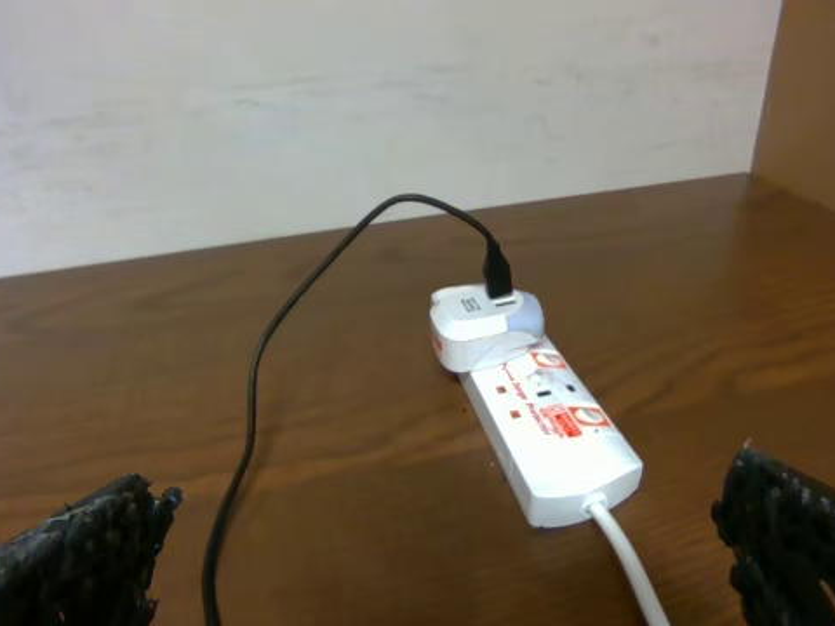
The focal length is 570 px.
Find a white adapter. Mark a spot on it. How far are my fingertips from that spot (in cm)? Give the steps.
Where the fingertips would meet: at (419, 517), depth ≈ 9.5 cm
White adapter: at (486, 329), depth ≈ 34.1 cm
Ahead = object depth - fingertip depth = 34.1 - 9.5 = 24.6 cm
Right of the fingertips ≈ 4.0 cm
Down from the fingertips ≈ -2.3 cm
Total distance = √(ahead² + right² + down²) = √(24.6² + 4.0² + (-2.3)²) = 25.0 cm
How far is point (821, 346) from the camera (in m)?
0.389
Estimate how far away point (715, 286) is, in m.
0.467
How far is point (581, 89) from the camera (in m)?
0.591
